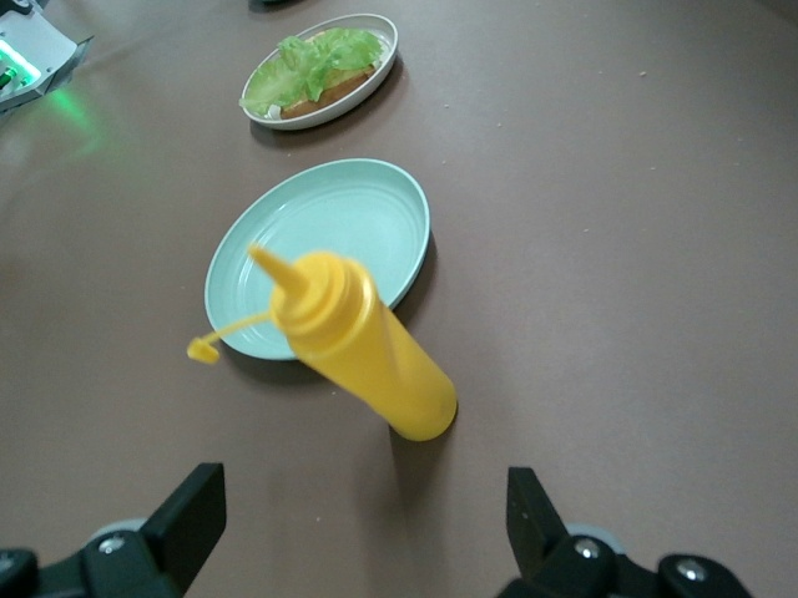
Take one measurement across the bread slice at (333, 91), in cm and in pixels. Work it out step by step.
Actual size ≈ 11.3 cm
Opposite edges: (282, 118), (374, 71)
Size in pixels = sqrt((374 - 282)^2 + (118 - 71)^2) = 103 px
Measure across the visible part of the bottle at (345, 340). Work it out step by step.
Actual size ≈ 4.0 cm
Opposite edges: (311, 367), (388, 308)
Size in pixels = sqrt((388 - 311)^2 + (367 - 308)^2) = 97 px
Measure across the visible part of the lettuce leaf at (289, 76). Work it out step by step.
Actual size ≈ 16.1 cm
Opposite edges: (243, 106), (361, 30)
Size in pixels = sqrt((361 - 243)^2 + (106 - 30)^2) = 140 px
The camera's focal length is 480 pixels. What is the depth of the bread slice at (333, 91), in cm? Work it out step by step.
Depth = focal length * actual size / size in pixels = 480 * 11.3 / 103 = 52.7 cm
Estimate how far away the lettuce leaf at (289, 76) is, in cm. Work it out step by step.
Depth = focal length * actual size / size in pixels = 480 * 16.1 / 140 = 55.2 cm
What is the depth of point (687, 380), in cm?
26.2
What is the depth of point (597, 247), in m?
0.328
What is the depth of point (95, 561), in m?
0.100
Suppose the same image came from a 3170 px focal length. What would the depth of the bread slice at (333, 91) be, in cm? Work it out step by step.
Depth = focal length * actual size / size in pixels = 3170 * 11.3 / 103 = 347.8 cm
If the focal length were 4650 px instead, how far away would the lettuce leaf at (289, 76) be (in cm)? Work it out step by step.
Depth = focal length * actual size / size in pixels = 4650 * 16.1 / 140 = 534.8 cm
